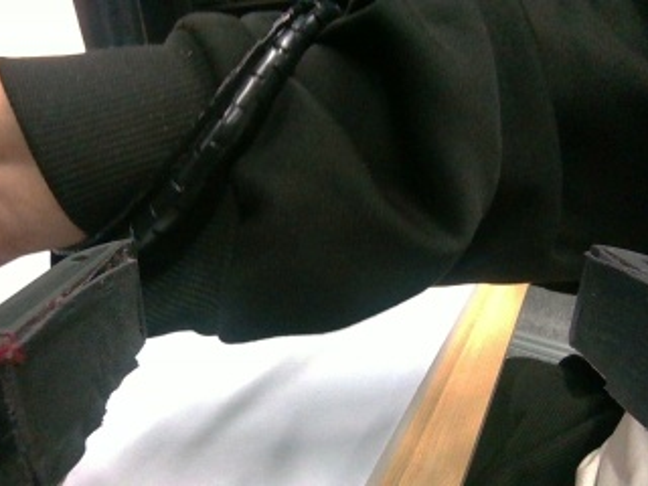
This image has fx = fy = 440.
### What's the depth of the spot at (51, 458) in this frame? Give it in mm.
62mm

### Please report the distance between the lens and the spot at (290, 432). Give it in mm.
271mm

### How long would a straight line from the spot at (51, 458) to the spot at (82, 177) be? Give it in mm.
95mm

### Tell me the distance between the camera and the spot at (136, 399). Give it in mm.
301mm

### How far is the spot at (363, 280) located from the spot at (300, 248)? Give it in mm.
26mm

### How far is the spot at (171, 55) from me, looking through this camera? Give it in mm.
147mm

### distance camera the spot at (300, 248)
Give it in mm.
151mm

